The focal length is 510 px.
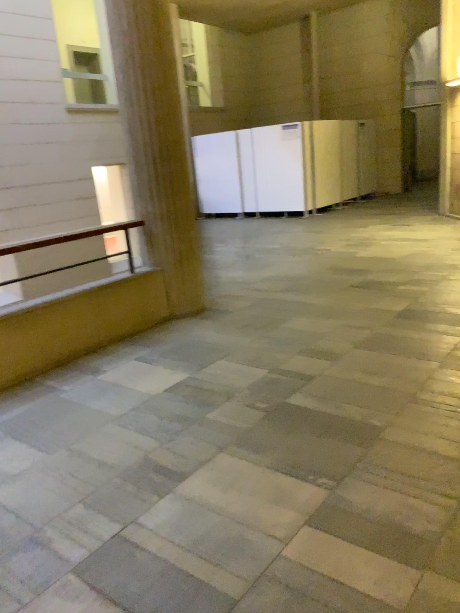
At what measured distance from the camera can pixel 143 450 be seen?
8.48 feet

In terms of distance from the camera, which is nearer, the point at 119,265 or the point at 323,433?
the point at 323,433

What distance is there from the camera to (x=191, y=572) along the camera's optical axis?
1786 millimetres

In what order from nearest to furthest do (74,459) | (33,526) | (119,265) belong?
(33,526) → (74,459) → (119,265)

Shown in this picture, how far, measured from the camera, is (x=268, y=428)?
8.82ft

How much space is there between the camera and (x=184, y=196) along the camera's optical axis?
15.1ft

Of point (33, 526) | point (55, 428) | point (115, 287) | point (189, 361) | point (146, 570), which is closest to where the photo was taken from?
point (146, 570)

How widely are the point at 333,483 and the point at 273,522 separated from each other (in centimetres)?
35

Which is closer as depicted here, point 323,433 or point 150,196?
point 323,433

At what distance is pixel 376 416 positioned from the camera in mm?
2699

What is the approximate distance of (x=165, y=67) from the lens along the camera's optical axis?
4242mm

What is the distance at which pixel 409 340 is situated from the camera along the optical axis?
369cm

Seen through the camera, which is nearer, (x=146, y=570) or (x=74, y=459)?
(x=146, y=570)

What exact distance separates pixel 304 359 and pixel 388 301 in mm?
1436

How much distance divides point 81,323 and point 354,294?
2514 mm

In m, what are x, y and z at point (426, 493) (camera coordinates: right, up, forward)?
(0.80, -0.78, 2.06)

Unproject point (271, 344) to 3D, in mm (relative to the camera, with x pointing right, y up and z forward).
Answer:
(316, -340, 3857)

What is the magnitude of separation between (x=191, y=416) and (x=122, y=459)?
507 millimetres

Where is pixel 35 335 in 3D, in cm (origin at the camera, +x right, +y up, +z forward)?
(-140, -26, 370)

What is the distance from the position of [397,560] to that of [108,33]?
4.20m

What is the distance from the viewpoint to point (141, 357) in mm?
3881

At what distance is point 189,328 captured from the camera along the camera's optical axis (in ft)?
14.4

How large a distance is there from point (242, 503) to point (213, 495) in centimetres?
14
